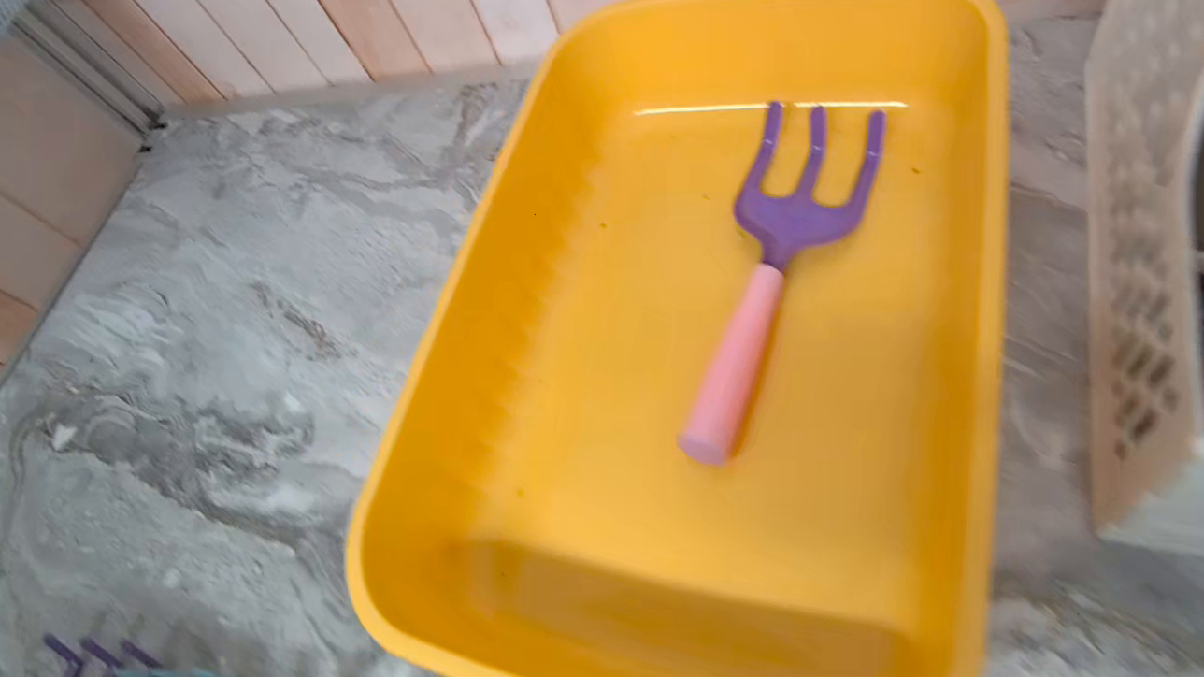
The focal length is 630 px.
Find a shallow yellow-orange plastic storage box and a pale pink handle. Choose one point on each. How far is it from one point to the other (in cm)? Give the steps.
Shallow yellow-orange plastic storage box: at (742, 612), depth ≈ 28.2 cm
Pale pink handle: at (717, 413), depth ≈ 30.0 cm
Offset in the image plane ≈ 8.3 cm
Depth offset = 30.0 - 28.2 = 1.8 cm
Total distance = √(offset in the image plane² + depth offset²) = √(8.3² + 1.8²) = 8.5 cm
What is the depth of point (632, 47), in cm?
38.6
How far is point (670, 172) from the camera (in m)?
0.40
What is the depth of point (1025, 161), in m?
0.34
